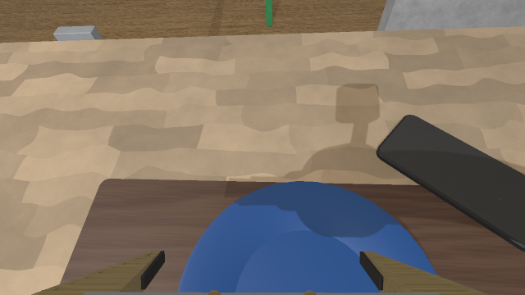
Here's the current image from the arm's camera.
tip-to-phone offset: Right 19.3 cm, up 2.2 cm, forward 12.3 cm.
sideways offset of the spot at pixel [106, 243] from fingertips: Left 14.6 cm.
fingertip centering move for the spot at pixel [518, 122]: Right 29.0 cm, up 7.5 cm.
